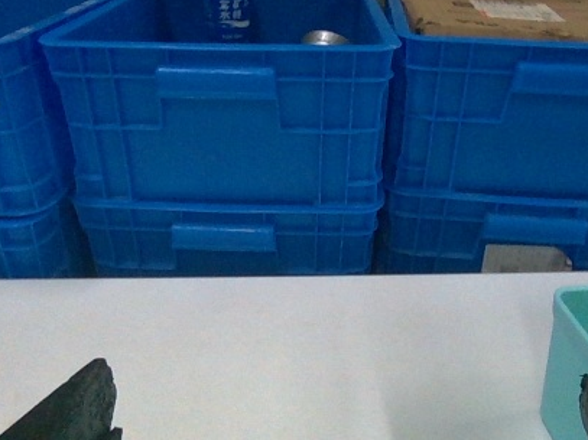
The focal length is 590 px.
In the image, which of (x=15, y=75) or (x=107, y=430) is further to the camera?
(x=15, y=75)

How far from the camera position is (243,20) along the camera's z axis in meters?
0.81

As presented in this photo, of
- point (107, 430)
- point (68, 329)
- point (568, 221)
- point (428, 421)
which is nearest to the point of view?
point (107, 430)

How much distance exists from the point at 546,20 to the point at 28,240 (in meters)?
0.60

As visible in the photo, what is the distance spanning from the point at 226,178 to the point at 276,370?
202 millimetres

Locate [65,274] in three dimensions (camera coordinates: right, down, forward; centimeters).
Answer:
(-23.8, 5.8, 61.5)

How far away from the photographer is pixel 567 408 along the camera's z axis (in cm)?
36.3

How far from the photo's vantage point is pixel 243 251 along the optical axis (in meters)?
0.61

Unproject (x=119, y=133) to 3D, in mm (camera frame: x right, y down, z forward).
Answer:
(-162, -80, 547)

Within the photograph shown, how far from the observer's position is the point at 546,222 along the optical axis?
599mm

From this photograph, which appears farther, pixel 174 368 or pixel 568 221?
pixel 568 221

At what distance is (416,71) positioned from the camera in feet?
1.81

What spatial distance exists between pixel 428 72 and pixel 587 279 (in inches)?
9.95

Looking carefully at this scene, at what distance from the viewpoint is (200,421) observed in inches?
16.16

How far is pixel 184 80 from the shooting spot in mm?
505

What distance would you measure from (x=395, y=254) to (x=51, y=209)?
0.36m

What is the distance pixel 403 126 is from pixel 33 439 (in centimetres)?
54.7

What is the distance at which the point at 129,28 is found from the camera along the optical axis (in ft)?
2.35

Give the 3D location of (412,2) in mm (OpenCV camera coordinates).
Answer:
(140, -258, 696)

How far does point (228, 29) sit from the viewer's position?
810mm

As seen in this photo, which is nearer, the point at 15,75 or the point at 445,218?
the point at 15,75

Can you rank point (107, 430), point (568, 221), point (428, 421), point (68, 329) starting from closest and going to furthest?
point (107, 430) < point (428, 421) < point (68, 329) < point (568, 221)

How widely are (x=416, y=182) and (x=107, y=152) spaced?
308mm
